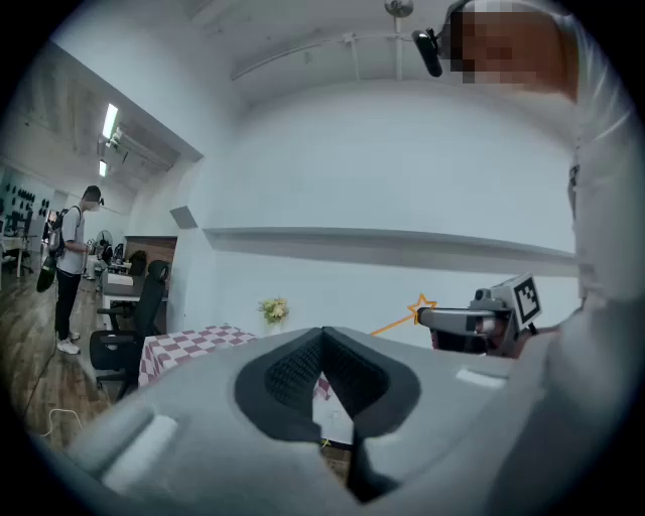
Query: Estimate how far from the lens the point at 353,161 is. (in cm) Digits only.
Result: 81
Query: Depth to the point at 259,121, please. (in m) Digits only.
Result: 1.20
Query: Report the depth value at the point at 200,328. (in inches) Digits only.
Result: 42
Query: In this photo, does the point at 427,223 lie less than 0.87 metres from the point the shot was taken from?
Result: Yes
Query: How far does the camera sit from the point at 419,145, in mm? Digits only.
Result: 721
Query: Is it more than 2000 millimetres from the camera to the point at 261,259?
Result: No
